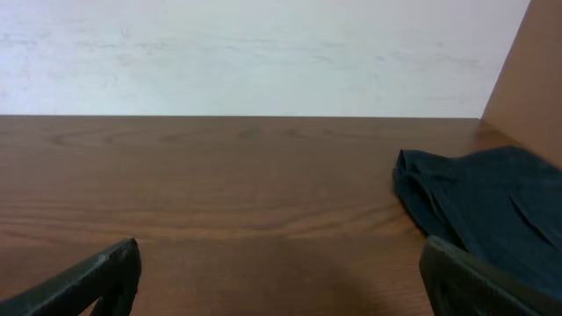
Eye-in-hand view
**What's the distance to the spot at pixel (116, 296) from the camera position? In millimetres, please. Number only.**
83

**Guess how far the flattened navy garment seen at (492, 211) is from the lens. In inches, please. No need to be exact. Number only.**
13

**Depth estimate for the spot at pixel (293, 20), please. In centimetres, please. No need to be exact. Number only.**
53

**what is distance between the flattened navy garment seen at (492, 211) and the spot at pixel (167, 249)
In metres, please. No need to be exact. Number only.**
0.38

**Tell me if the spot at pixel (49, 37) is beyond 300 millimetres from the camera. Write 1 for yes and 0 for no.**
1

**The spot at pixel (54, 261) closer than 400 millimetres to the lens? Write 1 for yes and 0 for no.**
1

